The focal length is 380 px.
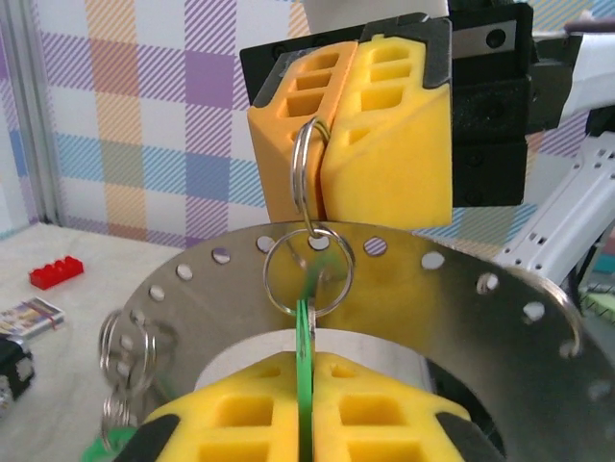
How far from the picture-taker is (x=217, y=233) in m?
0.771

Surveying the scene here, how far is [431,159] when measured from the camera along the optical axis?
8.3 centimetres

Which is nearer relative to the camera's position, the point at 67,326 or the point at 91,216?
the point at 67,326

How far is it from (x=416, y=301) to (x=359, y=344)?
18.34 inches

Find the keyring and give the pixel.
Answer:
(574,318)

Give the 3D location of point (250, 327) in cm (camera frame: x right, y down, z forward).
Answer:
(-1.3, 2.4, 9.6)

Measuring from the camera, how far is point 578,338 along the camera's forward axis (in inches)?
2.68

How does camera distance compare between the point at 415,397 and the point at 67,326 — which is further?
the point at 67,326

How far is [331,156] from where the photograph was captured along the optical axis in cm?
7.5

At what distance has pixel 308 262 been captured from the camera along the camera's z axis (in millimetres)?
81

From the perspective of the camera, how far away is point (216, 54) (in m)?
0.640

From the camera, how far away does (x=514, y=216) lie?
0.670m

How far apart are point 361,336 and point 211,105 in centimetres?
47.0

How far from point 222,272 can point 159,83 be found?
2.253 ft

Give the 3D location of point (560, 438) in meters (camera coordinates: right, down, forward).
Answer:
(0.052, 0.041, 0.075)

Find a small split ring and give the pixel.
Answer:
[309,269]

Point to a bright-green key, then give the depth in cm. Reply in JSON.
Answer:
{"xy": [306, 332], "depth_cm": 7.4}

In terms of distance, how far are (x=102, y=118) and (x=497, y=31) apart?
752 mm

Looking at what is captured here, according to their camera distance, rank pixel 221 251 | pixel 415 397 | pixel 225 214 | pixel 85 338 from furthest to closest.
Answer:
pixel 225 214
pixel 85 338
pixel 221 251
pixel 415 397

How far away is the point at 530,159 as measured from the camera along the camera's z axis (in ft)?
2.070
